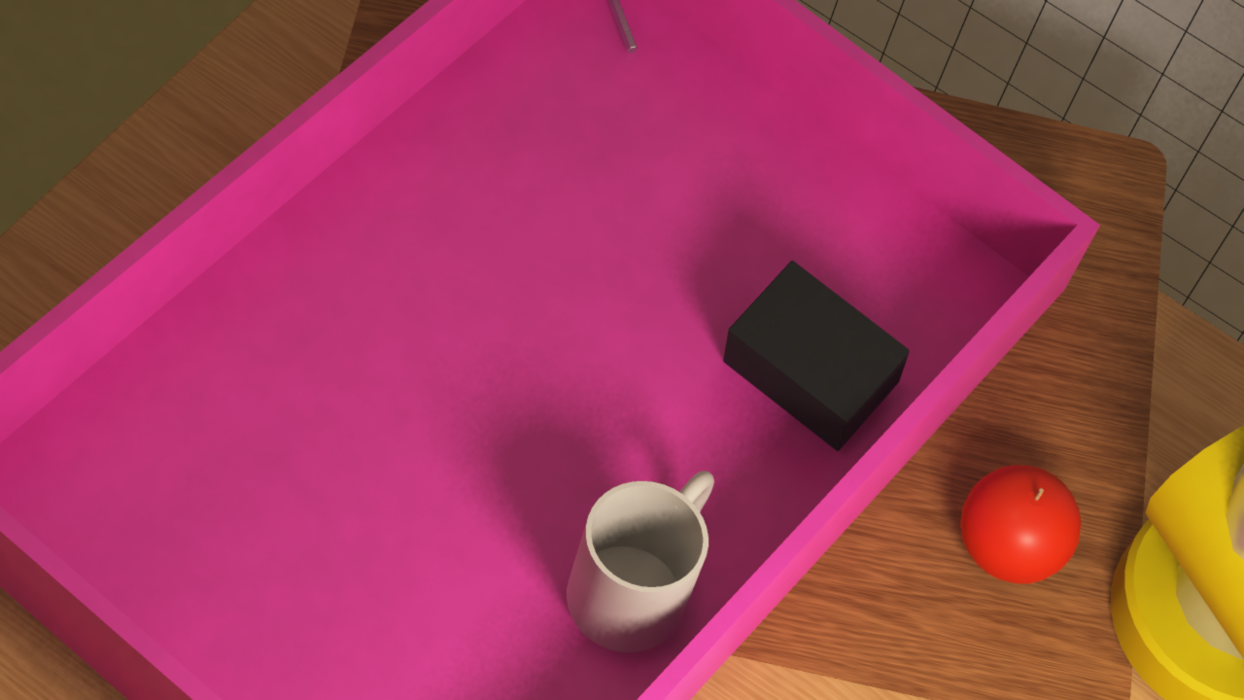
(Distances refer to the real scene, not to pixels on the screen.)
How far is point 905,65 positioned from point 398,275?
23.85 inches

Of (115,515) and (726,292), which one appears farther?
(726,292)

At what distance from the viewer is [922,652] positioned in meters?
1.510

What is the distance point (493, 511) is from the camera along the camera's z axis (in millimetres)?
1511

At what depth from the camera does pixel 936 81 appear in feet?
6.667

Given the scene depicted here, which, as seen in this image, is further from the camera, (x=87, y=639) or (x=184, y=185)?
(x=184, y=185)

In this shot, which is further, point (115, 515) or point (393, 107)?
point (393, 107)

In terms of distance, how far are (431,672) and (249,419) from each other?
0.189m

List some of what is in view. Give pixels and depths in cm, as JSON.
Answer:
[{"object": "box", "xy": [814, 355], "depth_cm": 153.9}]

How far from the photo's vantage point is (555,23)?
1704 mm

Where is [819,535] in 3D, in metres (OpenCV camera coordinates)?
(0.111, 0.104, 1.470)

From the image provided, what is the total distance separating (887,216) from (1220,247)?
1.368 feet

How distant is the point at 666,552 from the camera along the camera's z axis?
1.496 metres

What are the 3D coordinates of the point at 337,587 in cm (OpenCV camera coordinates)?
(-16.0, 13.4, 147.2)

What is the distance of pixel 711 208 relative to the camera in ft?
5.402

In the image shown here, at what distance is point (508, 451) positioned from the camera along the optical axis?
1534mm

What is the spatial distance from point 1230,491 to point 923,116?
0.328 metres

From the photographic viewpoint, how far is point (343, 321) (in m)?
1.562
